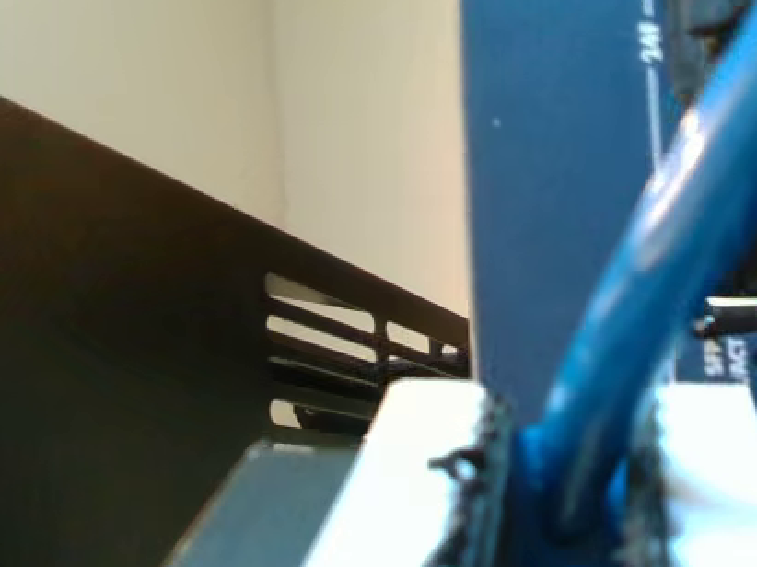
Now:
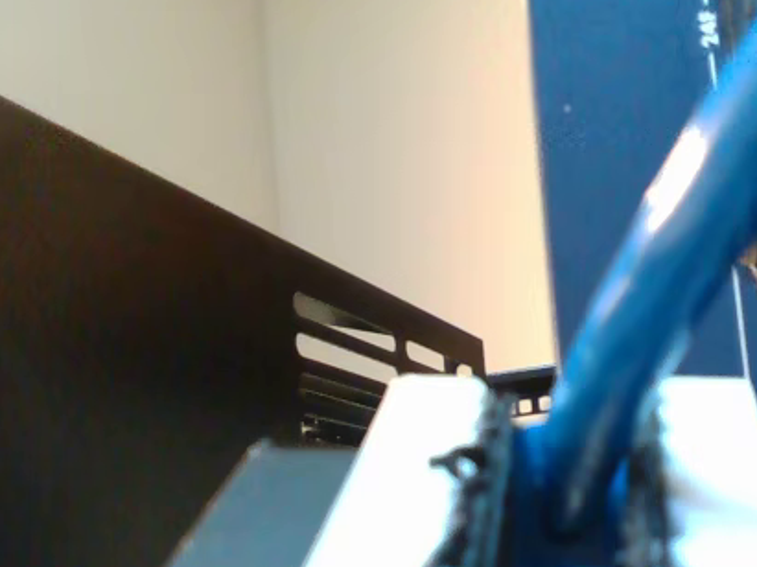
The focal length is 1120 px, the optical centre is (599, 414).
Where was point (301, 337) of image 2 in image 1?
[272, 319]
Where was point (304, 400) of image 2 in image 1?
[275, 383]
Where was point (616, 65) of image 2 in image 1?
[551, 74]
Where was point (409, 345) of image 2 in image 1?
[390, 326]
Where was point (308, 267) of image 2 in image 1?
[283, 247]
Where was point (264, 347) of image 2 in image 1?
[237, 329]
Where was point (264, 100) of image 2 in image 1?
[271, 61]
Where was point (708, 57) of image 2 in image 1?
[647, 72]
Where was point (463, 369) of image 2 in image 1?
[449, 352]
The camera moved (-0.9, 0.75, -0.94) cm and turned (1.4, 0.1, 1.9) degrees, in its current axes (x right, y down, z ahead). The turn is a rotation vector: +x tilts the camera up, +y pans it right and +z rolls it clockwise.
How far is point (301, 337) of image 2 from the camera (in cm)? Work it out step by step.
In image 1: (272, 319)
Lens distortion: small
With the camera's turn undone = (272, 319) rotated by (-1.4, -0.1, -1.9) degrees = (268, 357)
Parallax in x = 268 − 301 = -33 px
Pixels from centre = 268 − 599 = -331 px
Depth = (focal length × move right − pixels from centre × move ahead) ÷ parallax = (1120 × (-0.9) − (-331) × (-0.94)) ÷ (-33) = (-1008 − 311.14) ÷ (-33) = -1319.14 ÷ (-33) = 40.0 cm
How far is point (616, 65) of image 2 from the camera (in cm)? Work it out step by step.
In image 1: (551, 74)
Lens distortion: small
With the camera's turn undone = (551, 74) rotated by (-1.4, -0.1, -1.9) degrees = (539, 105)
Parallax in x = 539 − 616 = -77 px
Pixels from centre = 539 − 599 = -60 px
Depth = (focal length × move right − pixels from centre × move ahead) ÷ parallax = (1120 × (-0.9) − (-60) × (-0.94)) ÷ (-77) = (-1008 − 56.4) ÷ (-77) = -1064.4 ÷ (-77) = 13.8 cm
